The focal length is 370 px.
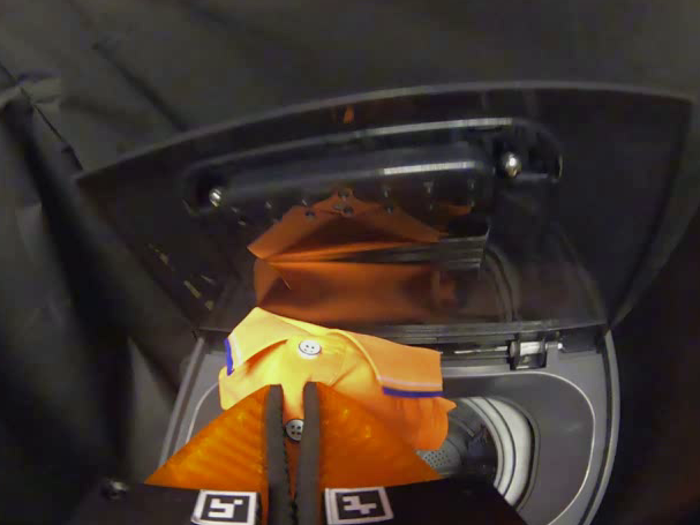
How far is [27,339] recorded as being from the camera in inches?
19.77

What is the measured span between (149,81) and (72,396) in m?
0.751

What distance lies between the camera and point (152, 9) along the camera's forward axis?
370 millimetres

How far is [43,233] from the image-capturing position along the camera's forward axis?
50.8 centimetres

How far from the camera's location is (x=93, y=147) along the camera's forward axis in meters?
0.529

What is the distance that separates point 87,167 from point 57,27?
327 mm

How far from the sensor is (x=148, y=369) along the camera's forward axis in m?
0.798

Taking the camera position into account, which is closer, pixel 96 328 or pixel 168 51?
pixel 168 51

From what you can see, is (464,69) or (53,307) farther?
(53,307)

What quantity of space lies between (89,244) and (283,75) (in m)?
0.545

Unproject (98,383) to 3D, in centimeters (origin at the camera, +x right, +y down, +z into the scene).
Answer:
(-53.8, 32.8, 64.3)

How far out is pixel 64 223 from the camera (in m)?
0.561

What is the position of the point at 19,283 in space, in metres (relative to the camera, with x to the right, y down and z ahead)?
(-0.603, 0.064, 0.482)

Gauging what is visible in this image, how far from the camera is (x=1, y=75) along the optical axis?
1.082 feet

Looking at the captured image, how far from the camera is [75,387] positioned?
23.25 inches

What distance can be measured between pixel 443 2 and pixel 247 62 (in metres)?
0.301

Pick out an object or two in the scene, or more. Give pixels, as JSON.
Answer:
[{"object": "orange shirt", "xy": [340, 365]}, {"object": "washing machine", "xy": [559, 433]}]

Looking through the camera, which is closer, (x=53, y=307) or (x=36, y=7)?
(x=36, y=7)
